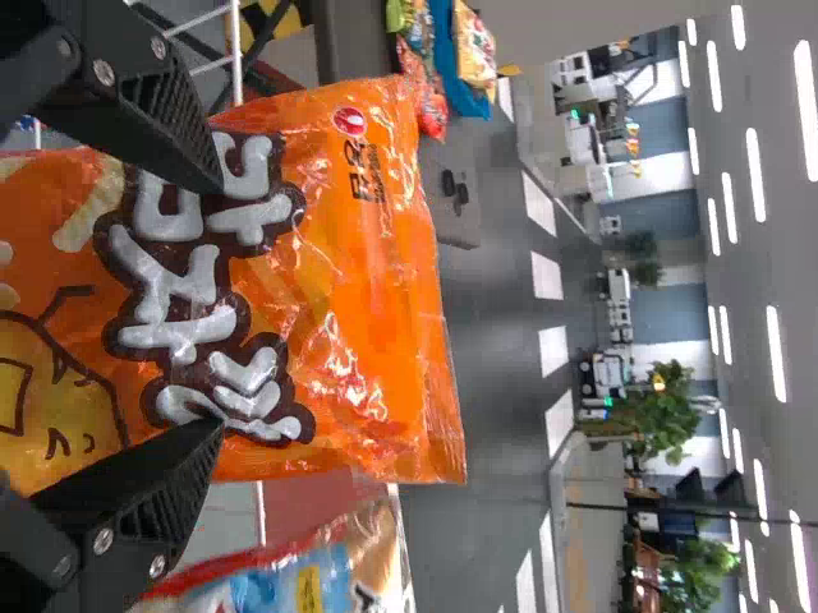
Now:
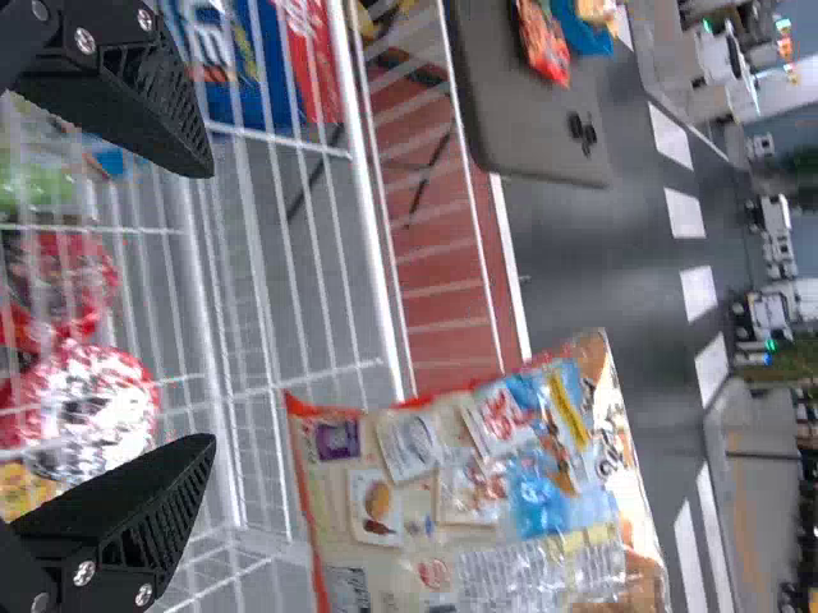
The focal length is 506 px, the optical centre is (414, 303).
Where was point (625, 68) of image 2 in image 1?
[505, 137]
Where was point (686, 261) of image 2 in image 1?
[545, 319]
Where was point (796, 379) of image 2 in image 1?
[627, 434]
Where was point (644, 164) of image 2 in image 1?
[515, 227]
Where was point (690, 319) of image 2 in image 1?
[545, 375]
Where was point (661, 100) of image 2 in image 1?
[533, 170]
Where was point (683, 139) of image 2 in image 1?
[549, 209]
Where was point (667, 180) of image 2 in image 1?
[534, 244]
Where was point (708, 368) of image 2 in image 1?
[557, 421]
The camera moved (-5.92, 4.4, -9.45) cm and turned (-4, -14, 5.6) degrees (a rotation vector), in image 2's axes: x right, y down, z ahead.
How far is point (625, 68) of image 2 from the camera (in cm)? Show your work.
In image 1: (505, 137)
Lens distortion: small
Without the rotation = (505, 137) rotated by (4, 14, -5.6) degrees = (625, 67)
Shift in y = 67 - 68 = -1 px, too small to triangulate
Depth ≈ 476.8 cm
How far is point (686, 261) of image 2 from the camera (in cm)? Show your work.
In image 1: (545, 319)
Lens distortion: small
Without the rotation = (545, 319) rotated by (4, 14, -5.6) degrees = (688, 263)
Shift in x = 688 - 686 = 2 px, too small to triangulate
Depth ≈ 546.3 cm
